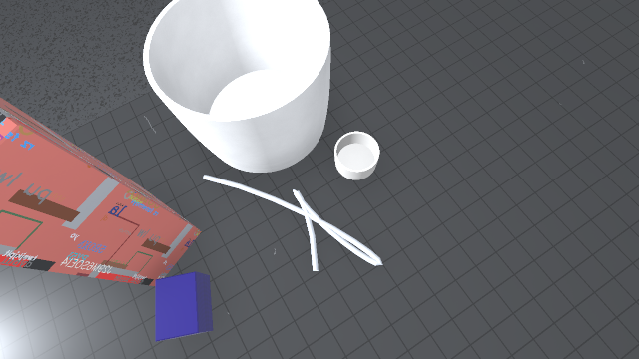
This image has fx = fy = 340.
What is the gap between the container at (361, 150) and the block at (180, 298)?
15.8 cm

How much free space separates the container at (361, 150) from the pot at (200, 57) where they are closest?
2.1 cm

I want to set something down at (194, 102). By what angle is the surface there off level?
85 degrees

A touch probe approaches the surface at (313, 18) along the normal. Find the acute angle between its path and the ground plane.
1 degree

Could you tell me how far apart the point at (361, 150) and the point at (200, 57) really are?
18.9 cm

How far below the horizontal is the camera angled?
68 degrees

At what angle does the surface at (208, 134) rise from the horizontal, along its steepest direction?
88 degrees

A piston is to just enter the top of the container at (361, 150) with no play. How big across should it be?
4.0 cm

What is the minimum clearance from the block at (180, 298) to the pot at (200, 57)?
10.3 cm

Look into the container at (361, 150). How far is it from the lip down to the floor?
2.1 cm

